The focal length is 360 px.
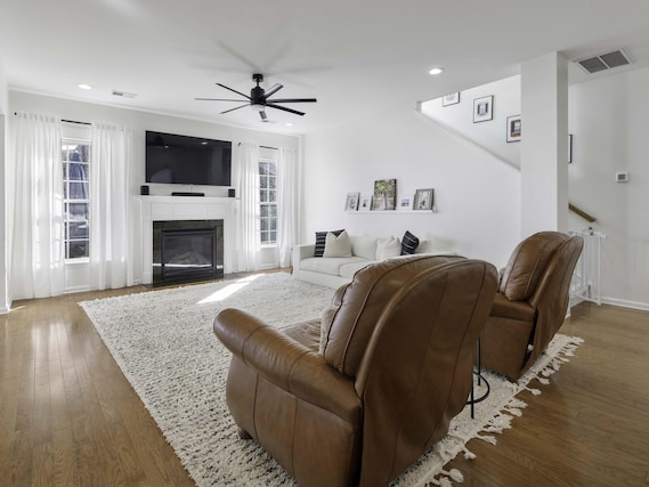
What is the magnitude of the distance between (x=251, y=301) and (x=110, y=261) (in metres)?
2.31

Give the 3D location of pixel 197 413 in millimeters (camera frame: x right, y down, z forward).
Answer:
(-685, 920, 1971)

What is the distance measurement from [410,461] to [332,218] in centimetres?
547

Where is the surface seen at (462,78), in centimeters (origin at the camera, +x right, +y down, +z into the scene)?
(155, -186, 410)

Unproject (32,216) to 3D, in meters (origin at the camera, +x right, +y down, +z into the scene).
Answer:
(-3.63, -0.34, 4.51)

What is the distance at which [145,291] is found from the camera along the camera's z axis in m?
4.91

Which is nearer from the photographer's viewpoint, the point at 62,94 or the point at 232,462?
the point at 232,462

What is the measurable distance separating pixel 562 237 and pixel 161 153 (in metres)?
5.25

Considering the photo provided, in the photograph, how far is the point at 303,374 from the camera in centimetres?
121

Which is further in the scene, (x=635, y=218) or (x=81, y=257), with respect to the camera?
(x=81, y=257)

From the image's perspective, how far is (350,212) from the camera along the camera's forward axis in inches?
249

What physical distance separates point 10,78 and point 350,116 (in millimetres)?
4354

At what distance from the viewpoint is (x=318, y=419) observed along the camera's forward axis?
1220 millimetres

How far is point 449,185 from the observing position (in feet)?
16.3

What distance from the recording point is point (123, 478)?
59.3 inches

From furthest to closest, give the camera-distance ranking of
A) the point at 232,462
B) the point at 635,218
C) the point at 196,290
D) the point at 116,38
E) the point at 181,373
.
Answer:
the point at 196,290 > the point at 635,218 > the point at 116,38 > the point at 181,373 > the point at 232,462

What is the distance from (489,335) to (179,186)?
5063mm

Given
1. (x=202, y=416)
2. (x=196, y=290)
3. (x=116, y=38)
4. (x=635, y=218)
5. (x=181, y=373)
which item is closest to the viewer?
(x=202, y=416)

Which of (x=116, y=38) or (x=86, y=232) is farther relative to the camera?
(x=86, y=232)

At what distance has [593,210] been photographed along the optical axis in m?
4.29

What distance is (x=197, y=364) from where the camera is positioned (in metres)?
2.59

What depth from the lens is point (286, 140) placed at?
7.06 m

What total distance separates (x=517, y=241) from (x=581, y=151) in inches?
52.3
